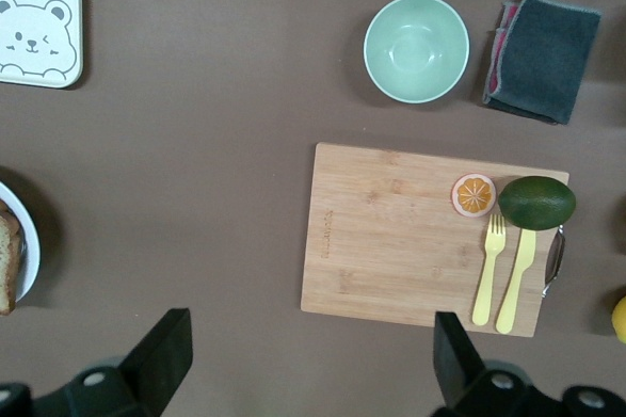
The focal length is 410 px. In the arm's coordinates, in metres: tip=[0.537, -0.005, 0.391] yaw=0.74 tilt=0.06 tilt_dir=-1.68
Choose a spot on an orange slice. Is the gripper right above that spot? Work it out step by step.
Orange slice: at (472, 195)
Where the gripper would land: (346, 171)
Gap right in the picture ≈ 0.164 m
Gap up in the picture ≈ -0.033 m
Picture right, in the arm's axes = (cos(yaw), sin(yaw)) = (cos(0.74), sin(0.74)) = (0.738, 0.674)
Picture up, in the arm's axes = (-sin(yaw), cos(yaw)) = (-0.674, 0.738)
Move = gap right × picture right + gap up × picture up = 0.164 × (0.738, 0.674) + (-0.033) × (-0.674, 0.738) = (0.143, 0.086) m
New position = tip + move = (0.537, -0.005) + (0.143, 0.086) = (0.680, 0.081) m
Distance to move = √(0.143² + 0.086²) = 0.167 m
Lined up (within 0.02 m)? 0.167 ≥ 0.02, so no
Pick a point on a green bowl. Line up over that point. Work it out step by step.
Green bowl: at (416, 49)
Where the gripper would land: (346, 171)
Gap right in the picture ≈ 0.088 m
Gap up in the picture ≈ 0.151 m
Picture right, in the arm's axes = (cos(yaw), sin(yaw)) = (cos(0.74), sin(0.74)) = (0.738, 0.674)
Picture up, in the arm's axes = (-sin(yaw), cos(yaw)) = (-0.674, 0.738)
Move = gap right × picture right + gap up × picture up = 0.088 × (0.738, 0.674) + 0.151 × (-0.674, 0.738) = (-0.037, 0.171) m
New position = tip + move = (0.537, -0.005) + (-0.037, 0.171) = (0.500, 0.166) m
Distance to move = √((-0.037)² + 0.171²) = 0.175 m
Lined up to begin with (within 0.02 m)? 0.175 ≥ 0.02, so no
